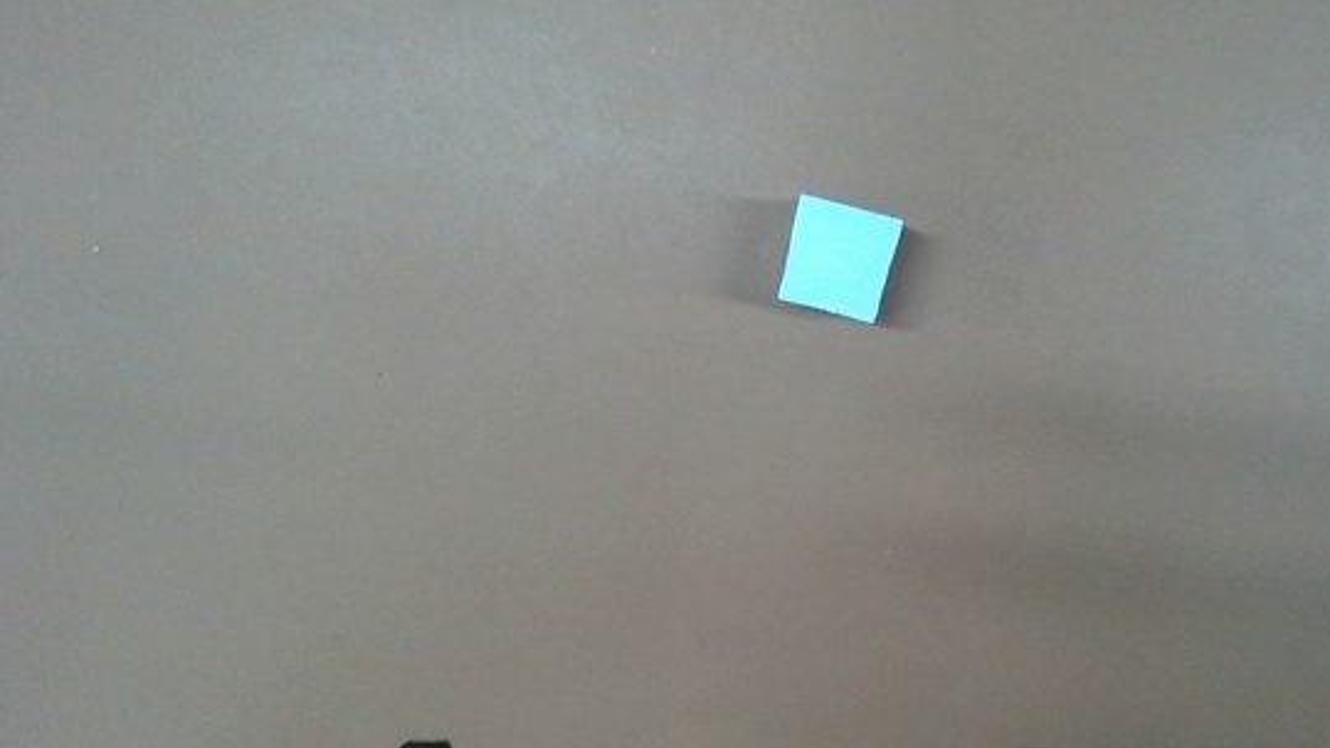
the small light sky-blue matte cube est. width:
57 millimetres
